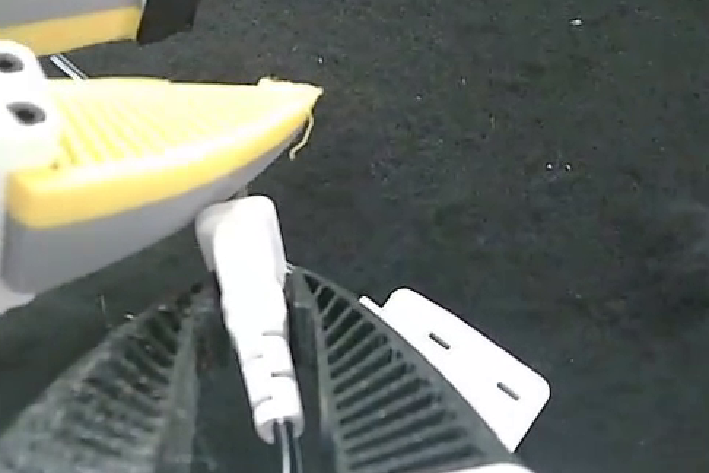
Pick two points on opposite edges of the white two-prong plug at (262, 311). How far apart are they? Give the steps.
Real size ≈ 4.0 cm
Opposite edges: (230, 202), (299, 434)
Size in the image = sqrt((299 - 230)^2 + (434 - 202)^2) = 242 px
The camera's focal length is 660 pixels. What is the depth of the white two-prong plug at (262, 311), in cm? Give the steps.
Depth = focal length * real size / size in the image = 660 * 4.0 / 242 = 10.9 cm
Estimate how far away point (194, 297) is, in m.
0.116
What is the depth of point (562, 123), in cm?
23.4
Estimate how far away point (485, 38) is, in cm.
24.8
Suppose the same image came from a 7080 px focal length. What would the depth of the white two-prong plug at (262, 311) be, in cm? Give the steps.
Depth = focal length * real size / size in the image = 7080 * 4.0 / 242 = 117.0 cm
